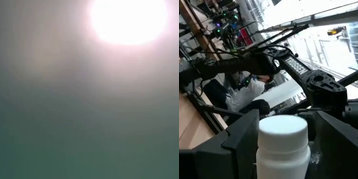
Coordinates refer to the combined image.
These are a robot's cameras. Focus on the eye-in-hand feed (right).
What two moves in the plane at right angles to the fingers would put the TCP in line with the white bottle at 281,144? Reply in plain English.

Needs 6mm left and 11mm down to point at the white bottle at 281,144.

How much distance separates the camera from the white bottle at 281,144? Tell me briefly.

The white bottle at 281,144 sits about 101mm away.

